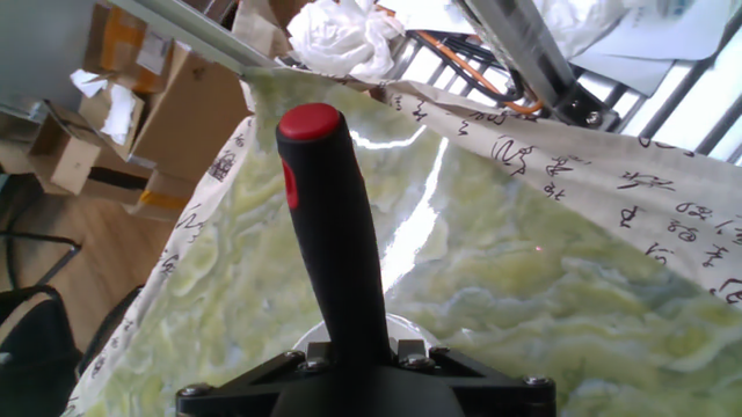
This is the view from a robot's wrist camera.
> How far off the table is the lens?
440 millimeters
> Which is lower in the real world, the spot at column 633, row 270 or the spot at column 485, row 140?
The spot at column 633, row 270
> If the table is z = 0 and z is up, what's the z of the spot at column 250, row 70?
73 millimeters
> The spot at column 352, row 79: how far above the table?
34 millimeters
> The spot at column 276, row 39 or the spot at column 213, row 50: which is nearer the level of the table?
The spot at column 276, row 39
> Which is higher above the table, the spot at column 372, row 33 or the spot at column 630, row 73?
The spot at column 372, row 33
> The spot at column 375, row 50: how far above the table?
19 millimeters
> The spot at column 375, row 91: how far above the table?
19 millimeters
